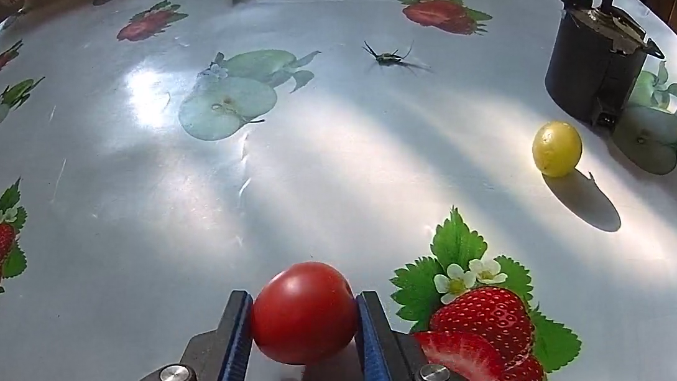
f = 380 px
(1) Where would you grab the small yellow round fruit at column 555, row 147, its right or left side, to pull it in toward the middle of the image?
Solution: Left.
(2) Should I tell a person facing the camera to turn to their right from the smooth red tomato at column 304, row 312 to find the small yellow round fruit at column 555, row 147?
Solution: No.
